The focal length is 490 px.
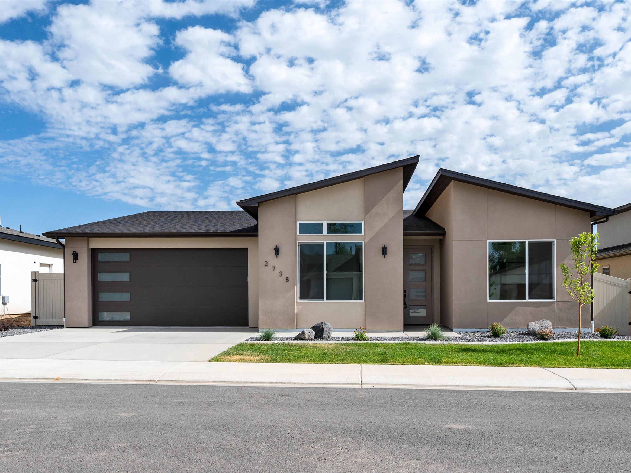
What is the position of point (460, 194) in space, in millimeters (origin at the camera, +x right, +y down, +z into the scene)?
(4154, -1188, 13738)

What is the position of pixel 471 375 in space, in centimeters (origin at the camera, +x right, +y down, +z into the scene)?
(267, 239, 822)

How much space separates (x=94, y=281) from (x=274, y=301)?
20.9ft

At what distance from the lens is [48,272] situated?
21.8 m

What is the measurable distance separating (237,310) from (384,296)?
4932 mm

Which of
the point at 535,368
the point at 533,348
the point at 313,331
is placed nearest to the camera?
the point at 535,368

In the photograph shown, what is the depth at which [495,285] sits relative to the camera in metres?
13.5

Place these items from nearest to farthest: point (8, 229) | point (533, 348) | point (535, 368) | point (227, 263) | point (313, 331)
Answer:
point (535, 368)
point (533, 348)
point (313, 331)
point (227, 263)
point (8, 229)

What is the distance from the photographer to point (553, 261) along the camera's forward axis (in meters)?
13.3

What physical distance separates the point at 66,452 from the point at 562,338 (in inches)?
450

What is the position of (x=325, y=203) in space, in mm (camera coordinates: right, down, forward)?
(296, -940, 14026)

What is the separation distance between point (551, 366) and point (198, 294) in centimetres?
1075

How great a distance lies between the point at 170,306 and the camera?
1602 cm

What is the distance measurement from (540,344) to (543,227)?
12.2 feet

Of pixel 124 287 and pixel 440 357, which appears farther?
pixel 124 287

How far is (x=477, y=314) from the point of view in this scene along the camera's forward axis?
532 inches

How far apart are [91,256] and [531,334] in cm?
1348

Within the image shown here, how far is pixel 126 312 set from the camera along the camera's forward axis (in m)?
16.2

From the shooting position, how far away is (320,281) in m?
14.0

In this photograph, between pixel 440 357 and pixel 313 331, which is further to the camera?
pixel 313 331

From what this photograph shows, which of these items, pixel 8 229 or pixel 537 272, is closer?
pixel 537 272

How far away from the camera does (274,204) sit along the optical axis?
14114 mm

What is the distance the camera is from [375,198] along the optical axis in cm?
1379
